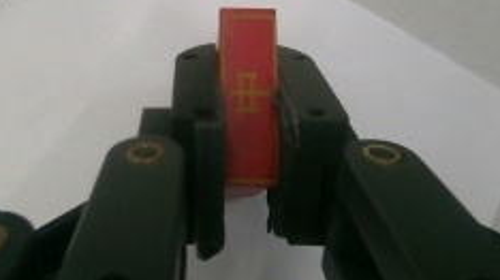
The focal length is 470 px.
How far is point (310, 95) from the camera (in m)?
0.092
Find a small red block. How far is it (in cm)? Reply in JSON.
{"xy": [248, 92], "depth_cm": 10.1}
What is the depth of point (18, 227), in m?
0.066
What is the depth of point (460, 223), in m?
0.064
